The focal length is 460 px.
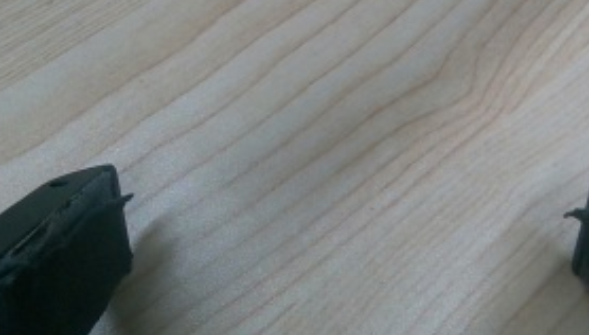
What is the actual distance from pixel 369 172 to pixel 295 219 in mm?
22

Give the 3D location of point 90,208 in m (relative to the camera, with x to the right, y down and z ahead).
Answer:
(-0.034, 0.007, 0.079)

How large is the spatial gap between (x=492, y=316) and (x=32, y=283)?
0.09m

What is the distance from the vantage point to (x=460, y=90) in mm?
124

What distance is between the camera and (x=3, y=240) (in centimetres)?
6.3

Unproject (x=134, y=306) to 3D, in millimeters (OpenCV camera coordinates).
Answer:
(-36, 31, 104)

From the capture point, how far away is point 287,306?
103 millimetres

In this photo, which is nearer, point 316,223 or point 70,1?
point 316,223

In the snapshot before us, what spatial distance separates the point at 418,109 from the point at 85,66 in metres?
0.09

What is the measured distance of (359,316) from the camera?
3.99 inches

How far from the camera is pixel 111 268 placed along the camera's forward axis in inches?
3.28

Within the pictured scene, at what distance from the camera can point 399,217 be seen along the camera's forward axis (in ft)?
0.36

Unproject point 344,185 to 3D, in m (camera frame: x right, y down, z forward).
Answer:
(0.012, 0.005, 0.114)

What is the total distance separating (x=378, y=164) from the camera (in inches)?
4.57

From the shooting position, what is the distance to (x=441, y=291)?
103 millimetres

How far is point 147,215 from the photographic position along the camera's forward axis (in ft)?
0.37

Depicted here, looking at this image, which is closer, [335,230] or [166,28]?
[335,230]

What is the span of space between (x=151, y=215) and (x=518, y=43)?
11.0 centimetres

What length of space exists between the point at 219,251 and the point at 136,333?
25 mm

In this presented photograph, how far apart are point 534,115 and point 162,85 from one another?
3.95 inches
